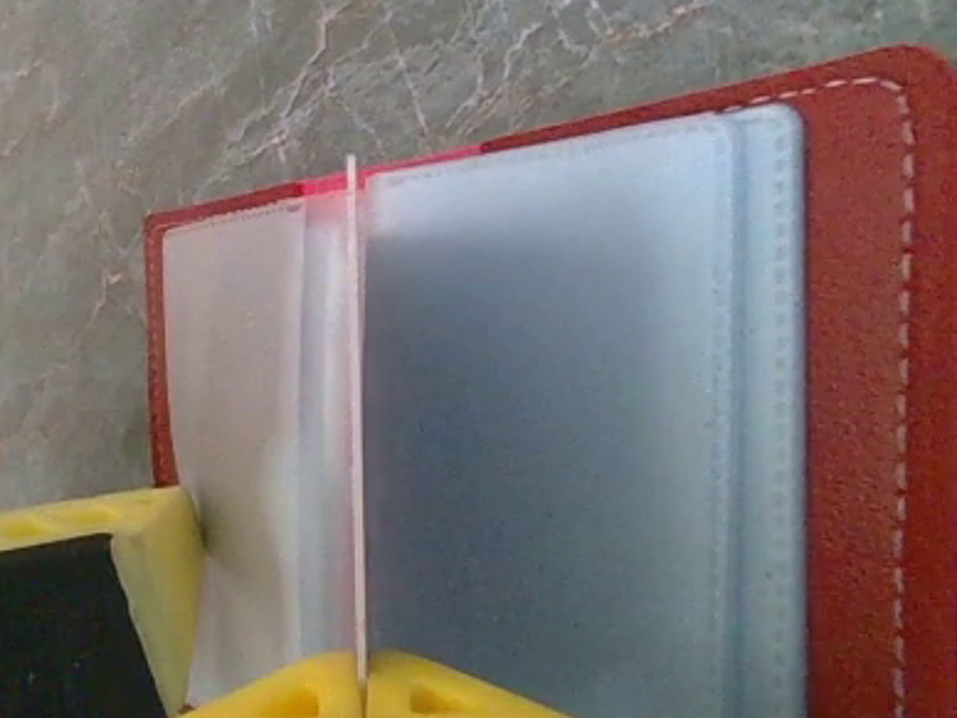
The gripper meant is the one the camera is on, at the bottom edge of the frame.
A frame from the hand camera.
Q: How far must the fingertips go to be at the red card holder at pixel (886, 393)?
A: About 5.6 centimetres.
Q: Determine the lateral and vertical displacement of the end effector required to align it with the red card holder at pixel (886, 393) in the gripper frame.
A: Right: 4.6 centimetres, then up: 3.0 centimetres.
